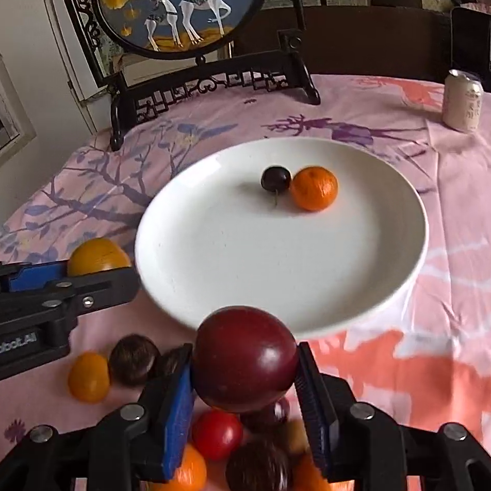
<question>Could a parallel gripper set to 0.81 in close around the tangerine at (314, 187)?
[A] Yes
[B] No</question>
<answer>B</answer>
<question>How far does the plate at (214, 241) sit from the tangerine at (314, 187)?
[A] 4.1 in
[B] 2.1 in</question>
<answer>A</answer>
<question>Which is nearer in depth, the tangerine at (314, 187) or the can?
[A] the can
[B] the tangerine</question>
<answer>B</answer>
